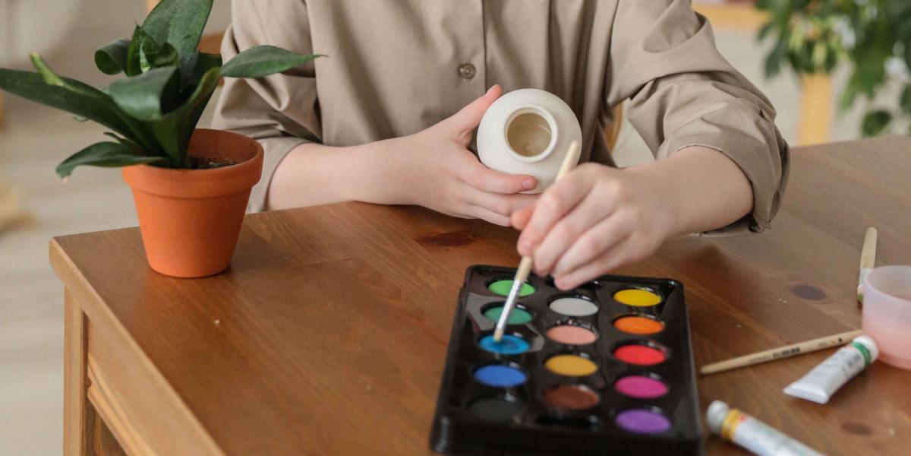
How much is the width of the paint tube at pixel column 834, row 371?
A) 3.8 cm B) 6.4 cm C) 2.2 cm D) 11.0 cm
C
Calculate the distance from the white ceramic vase at pixel column 528, row 135 to the terracotta pot at pixel column 195, row 205.
A) 60.2 cm B) 27.6 cm C) 131.3 cm
B
Along the viewing direction, how far away is the paintbrush at pixel column 528, row 258?
A) 24.6 cm B) 108.5 cm C) 51.7 cm D) 227.7 cm
B
Find the true width of the terracotta pot at pixel column 195, row 205.
A) 21.8 cm B) 12.1 cm
B
Is the white ceramic vase at pixel column 528, row 135 nearer the camera than the paint tube at pixel column 834, row 371, or is it the reverse?
A) the paint tube B) the white ceramic vase
A
Is the white ceramic vase at pixel column 528, row 135 small enough across to fit a 10 cm opening?
A) Yes B) No
A
